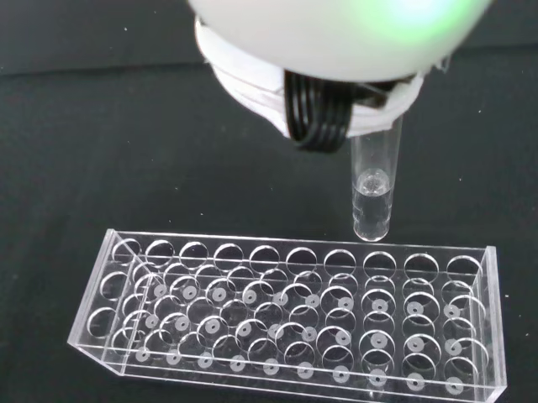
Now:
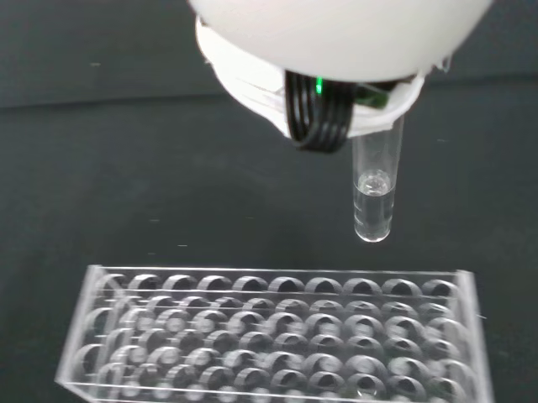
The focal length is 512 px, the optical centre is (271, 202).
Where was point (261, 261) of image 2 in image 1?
[276, 230]
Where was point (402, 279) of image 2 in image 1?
[424, 253]
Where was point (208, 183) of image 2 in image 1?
[226, 151]
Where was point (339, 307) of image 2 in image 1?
[354, 280]
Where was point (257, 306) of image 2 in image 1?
[271, 277]
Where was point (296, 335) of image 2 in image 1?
[309, 306]
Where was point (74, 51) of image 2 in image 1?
[97, 14]
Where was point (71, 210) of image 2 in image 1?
[91, 175]
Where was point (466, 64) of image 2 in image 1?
[503, 29]
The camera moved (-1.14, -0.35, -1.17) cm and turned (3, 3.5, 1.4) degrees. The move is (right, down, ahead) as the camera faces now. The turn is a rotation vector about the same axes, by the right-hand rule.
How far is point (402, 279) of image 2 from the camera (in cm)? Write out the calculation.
Same point in image 1: (424, 253)
Lens distortion: small
Without the rotation = (424, 253) rotated by (-3, -3.5, -1.4) degrees = (393, 276)
Shift in x = 393 - 402 = -9 px, too small to triangulate
Estimated depth ~ 39.3 cm
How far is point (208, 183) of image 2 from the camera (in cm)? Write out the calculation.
Same point in image 1: (226, 151)
Lens distortion: small
Without the rotation = (226, 151) rotated by (-3, -3.5, -1.4) degrees = (194, 179)
Shift in x = 194 - 208 = -14 px
Pixels from centre = 194 - 271 = -77 px
Depth = (focal length * move right - pixels from centre * move ahead) / shift = (512 * (-1.14) - (-77) * (-1.17)) / (-14) = (-583.68 - 90.09) / (-14) = -673.77 / (-14) = 48.1 cm
